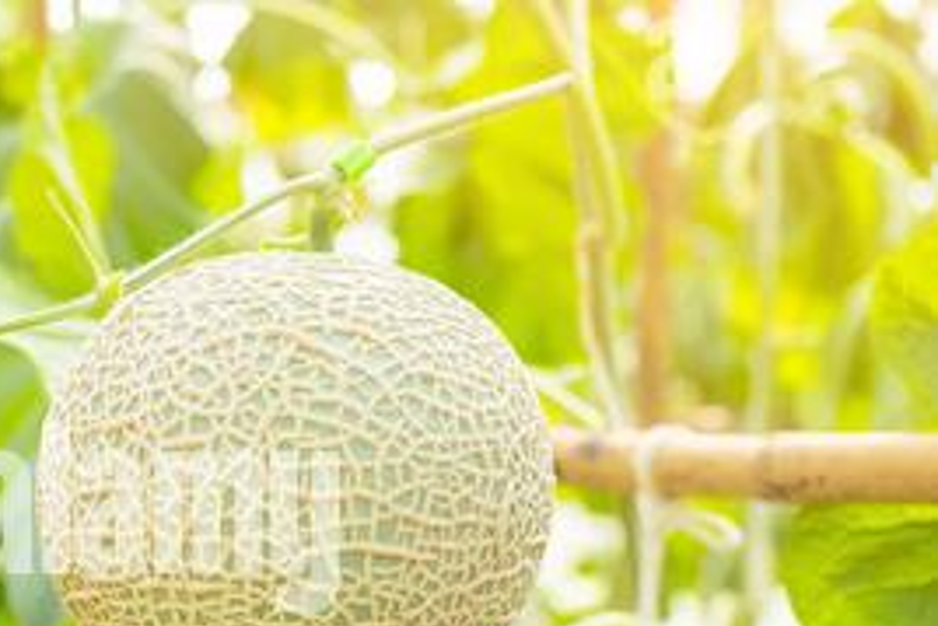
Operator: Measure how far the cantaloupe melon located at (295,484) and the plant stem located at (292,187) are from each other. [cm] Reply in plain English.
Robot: Taking depth into account, the cantaloupe melon located at (295,484) and the plant stem located at (292,187) are 8.3 centimeters apart.
